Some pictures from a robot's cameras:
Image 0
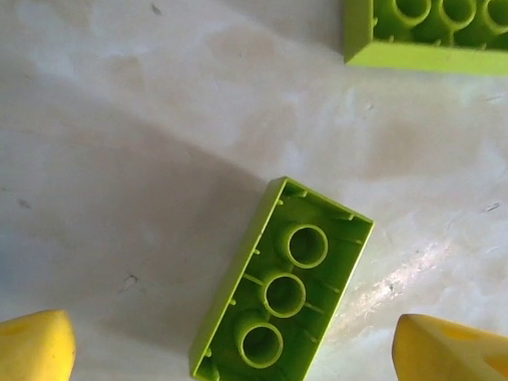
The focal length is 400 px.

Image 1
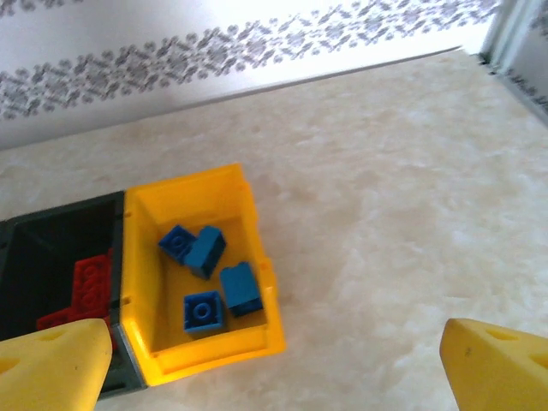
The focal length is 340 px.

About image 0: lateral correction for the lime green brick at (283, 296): Right
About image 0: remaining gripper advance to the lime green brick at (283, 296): 1.1 in
